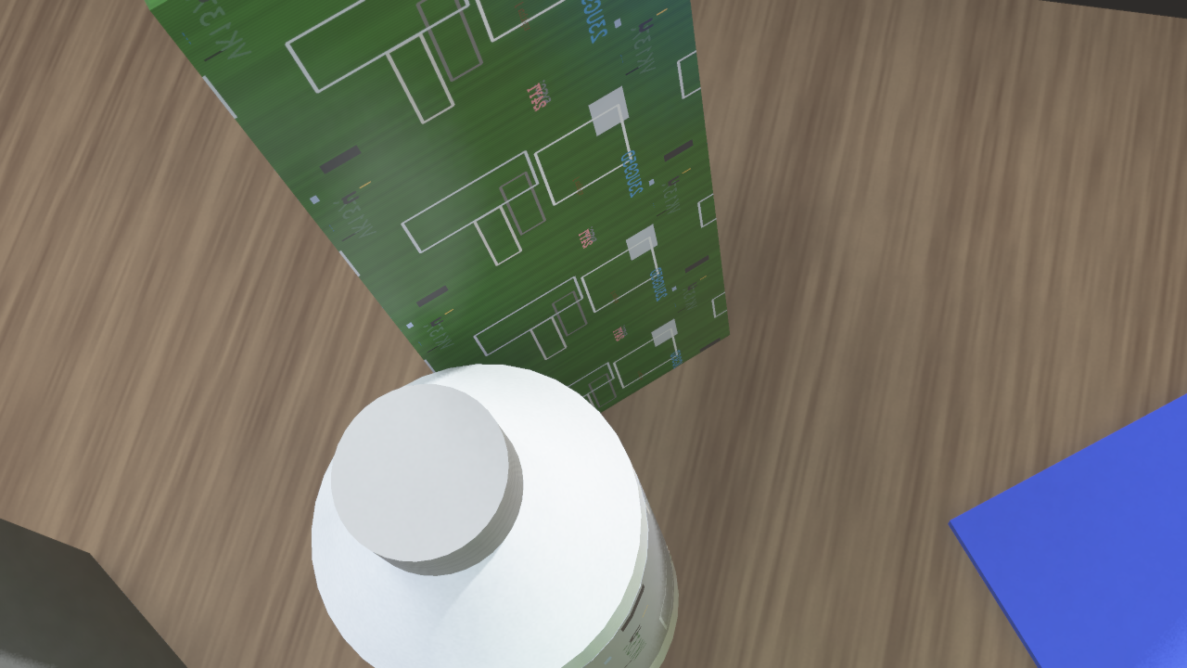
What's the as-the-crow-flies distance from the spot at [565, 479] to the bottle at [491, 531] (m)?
Approximately 0.026 metres

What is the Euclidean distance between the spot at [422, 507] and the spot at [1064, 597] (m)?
Approximately 0.179 metres

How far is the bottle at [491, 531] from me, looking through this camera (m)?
Approximately 0.213 metres

